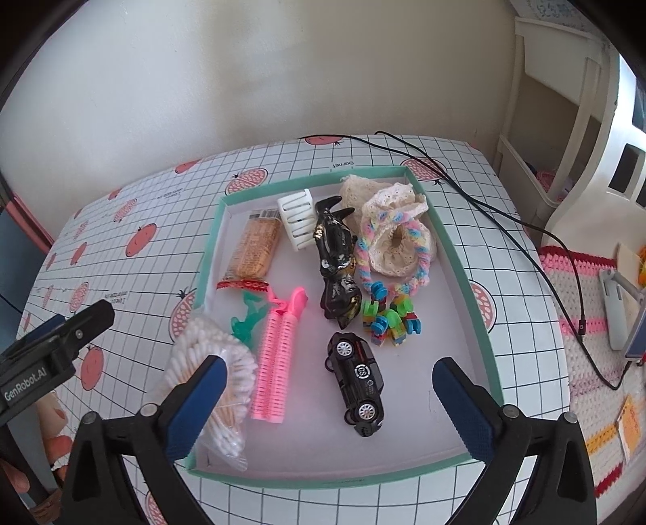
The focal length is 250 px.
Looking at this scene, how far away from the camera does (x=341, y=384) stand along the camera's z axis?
0.16m

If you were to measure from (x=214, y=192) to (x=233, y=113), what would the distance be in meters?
0.22

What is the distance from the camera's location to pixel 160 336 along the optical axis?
0.729 ft

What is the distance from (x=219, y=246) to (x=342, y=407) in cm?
20.7

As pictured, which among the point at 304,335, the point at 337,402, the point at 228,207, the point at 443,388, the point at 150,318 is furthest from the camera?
the point at 228,207

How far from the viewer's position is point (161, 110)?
367 mm

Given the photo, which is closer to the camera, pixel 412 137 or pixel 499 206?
pixel 499 206

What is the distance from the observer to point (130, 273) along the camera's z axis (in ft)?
0.93

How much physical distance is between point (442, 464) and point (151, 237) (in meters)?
0.45

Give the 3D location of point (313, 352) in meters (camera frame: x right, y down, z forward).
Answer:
(-0.011, 0.054, 0.194)

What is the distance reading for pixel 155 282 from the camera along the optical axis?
26.4 centimetres

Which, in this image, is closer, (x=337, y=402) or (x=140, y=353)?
(x=337, y=402)

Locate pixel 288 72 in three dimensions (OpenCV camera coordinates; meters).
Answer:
(-0.072, -0.388, 0.328)

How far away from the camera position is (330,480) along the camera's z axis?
0.405 feet

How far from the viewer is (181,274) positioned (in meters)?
0.26

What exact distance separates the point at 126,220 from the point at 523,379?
0.65 meters

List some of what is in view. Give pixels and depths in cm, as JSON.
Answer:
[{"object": "black toy car", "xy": [357, 382], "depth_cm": 14.8}, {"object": "pink hair roller", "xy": [279, 355], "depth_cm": 17.3}, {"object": "black figurine", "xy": [337, 259], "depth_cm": 19.2}, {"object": "pastel scrunchie", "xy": [398, 250], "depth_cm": 21.6}, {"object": "white clip", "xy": [297, 218], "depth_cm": 21.3}, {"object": "snack bar", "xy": [254, 246], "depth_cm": 22.6}]

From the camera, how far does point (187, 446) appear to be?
63 millimetres
